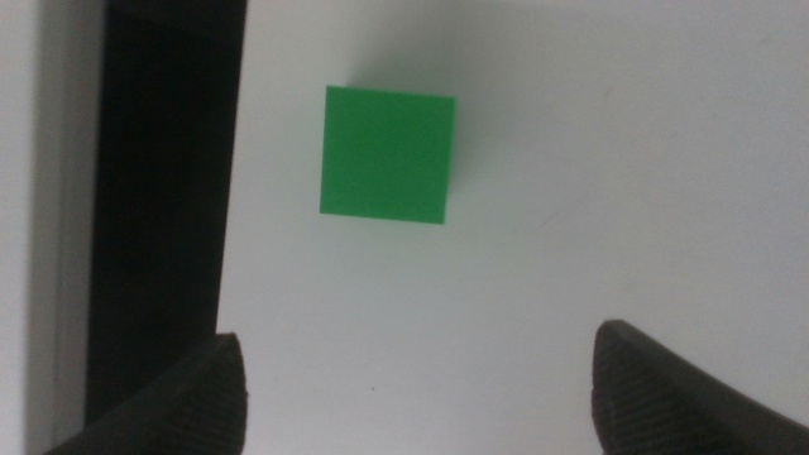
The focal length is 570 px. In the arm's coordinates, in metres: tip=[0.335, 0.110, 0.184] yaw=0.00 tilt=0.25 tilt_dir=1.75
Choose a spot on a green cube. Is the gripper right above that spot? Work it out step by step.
Green cube: pixel (388, 128)
Spot straight below the gripper: (431, 244)
Offset right in the image ≈ -0.013 m
Offset up in the image ≈ 0.053 m
Image right, in the arm's axes = (cos(yaw), sin(yaw)) = (cos(0.00), sin(0.00)) = (1.000, 0.000)
Image up, in the arm's axes = (-sin(yaw), cos(yaw)) = (0.000, 1.000)
Move = offset right × image right + offset up × image up = -0.013 × (1.000, 0.000) + 0.053 × (0.000, 1.000) = (-0.013, 0.053) m
New position = tip + move = (0.335, 0.110) + (-0.013, 0.053) = (0.322, 0.163) m
Length of the move = √((-0.013)² + 0.053²) = 0.055 m
Lined up (within 0.02 m)? 0.055 ≥ 0.02, so no
